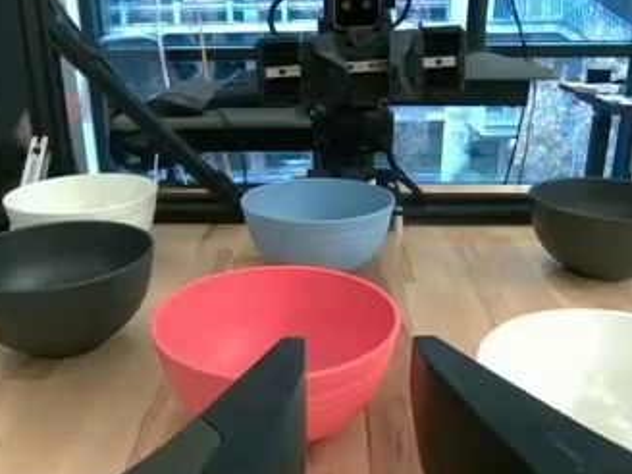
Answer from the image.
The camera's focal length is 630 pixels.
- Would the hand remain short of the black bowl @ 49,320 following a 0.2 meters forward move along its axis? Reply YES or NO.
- YES
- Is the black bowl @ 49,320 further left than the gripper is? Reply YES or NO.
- YES
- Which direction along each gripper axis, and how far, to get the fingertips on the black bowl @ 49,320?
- left: 0.188 meters; down: 0.136 meters; forward: 0.289 meters
